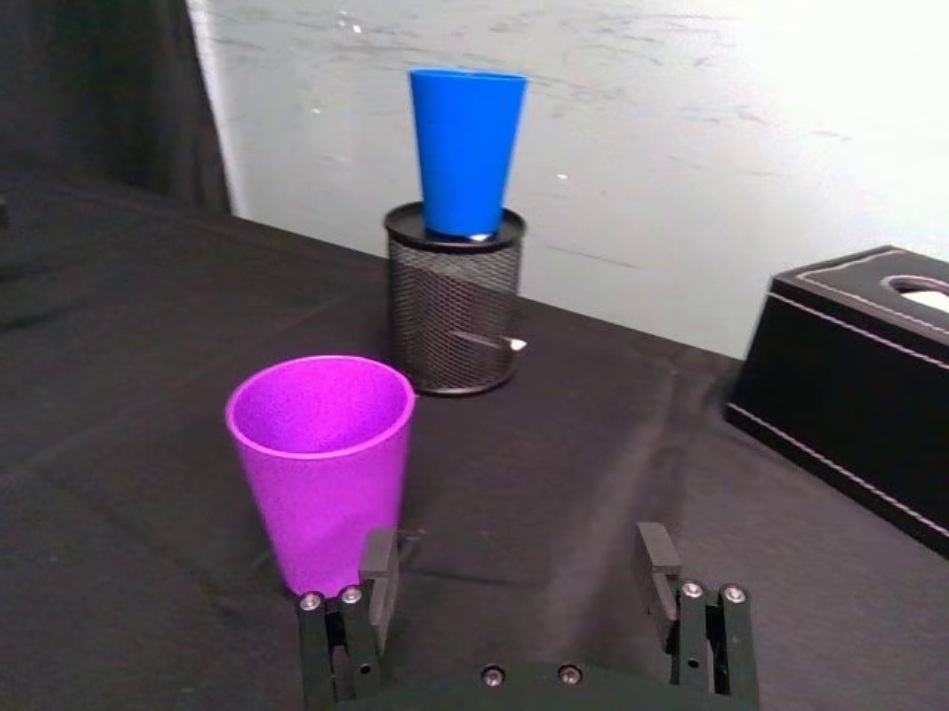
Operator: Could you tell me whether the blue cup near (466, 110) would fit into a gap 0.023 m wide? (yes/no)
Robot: No
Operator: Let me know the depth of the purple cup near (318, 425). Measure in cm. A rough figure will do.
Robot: About 23 cm from the camera.
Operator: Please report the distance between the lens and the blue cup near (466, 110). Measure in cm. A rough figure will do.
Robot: I'd estimate 29 cm.
